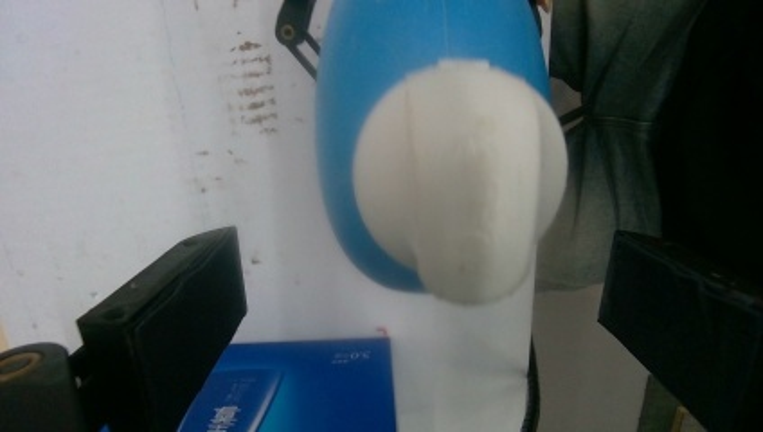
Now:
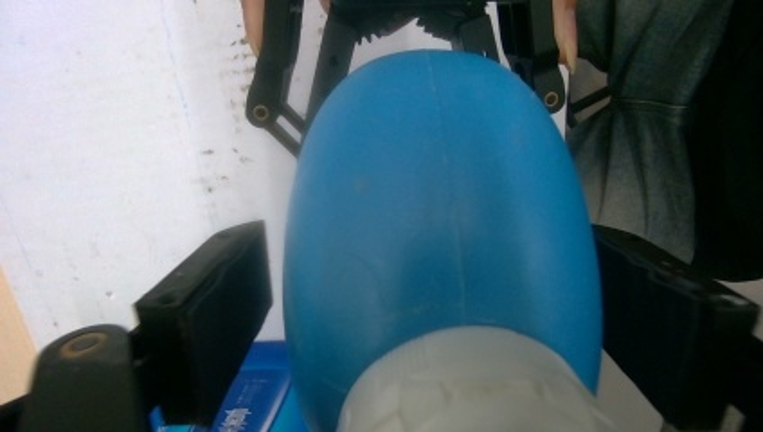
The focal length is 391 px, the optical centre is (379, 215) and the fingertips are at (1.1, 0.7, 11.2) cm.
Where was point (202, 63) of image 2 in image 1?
[201, 67]
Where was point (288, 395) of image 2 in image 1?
[278, 393]
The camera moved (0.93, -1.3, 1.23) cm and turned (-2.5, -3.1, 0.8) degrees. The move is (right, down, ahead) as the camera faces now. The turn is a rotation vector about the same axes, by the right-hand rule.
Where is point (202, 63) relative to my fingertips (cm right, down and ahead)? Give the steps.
In image 1: (201, 67)
Lens distortion: small
Without the rotation = (201, 67) rotated by (2.5, 3.1, -0.8) degrees = (221, 53)
Parallax in x = 221 - 202 = 19 px
Pixels from centre = 221 - 379 = -158 px
Depth = (focal length * move right - pixels from centre * move ahead) / parallax = (391 * 0.93 - (-158) * 1.23) / 19 = (363.63 - (-194.34)) / 19 = 557.97 / 19 = 29.4 cm
Right of the camera ~ -13.5 cm
Down from the camera ~ -11.5 cm
From the fingertips = (right, down, depth) - fingertips = (-13.5, -11.5, 29.4) - (1.1, 0.7, 11.2) = (-14.6, -12.2, 18.2) cm
Between the fingers? no
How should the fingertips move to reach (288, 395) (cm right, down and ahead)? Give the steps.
In image 1: (278, 393)
Lens distortion: small
Without the rotation = (278, 393) rotated by (2.5, 3.1, -0.8) degrees = (304, 372)
Parallax in y = 372 - 395 = -23 px
Pixels from centre = 372 - 215 = 157 px
Depth = (focal length * move down - pixels from centre * move ahead) / parallax = (391 * (-1.3) - 157 * 1.23) / (-23) = (-508.3 - 193.11) / (-23) = -701.41 / (-23) = 30.5 cm
Right of the camera = (x - centre x) * depth / focal length = (288 - 379) * 30.5 / 391 = -7.1 cm
Down from the camera = (y - centre y) * depth / focal length = (395 - 215) * 30.5 / 391 = 14.0 cm
From the fingertips = (right, down, depth) - fingertips = (-7.1, 14.0, 30.5) - (1.1, 0.7, 11.2) = (-8.2, 13.3, 19.3) cm
Between the fingers? no
